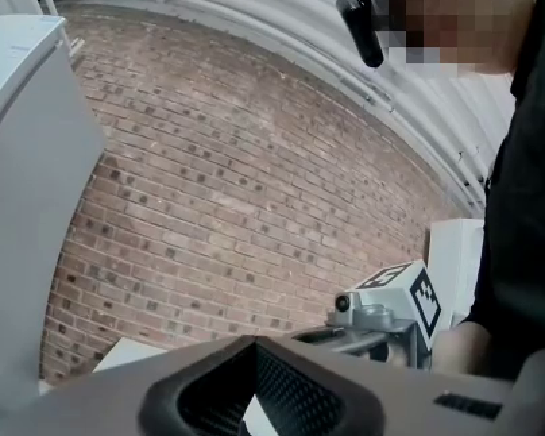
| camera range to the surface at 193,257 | 0.800 m |
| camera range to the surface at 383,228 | 1.306 m |
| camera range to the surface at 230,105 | 0.998 m |
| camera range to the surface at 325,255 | 1.069 m |
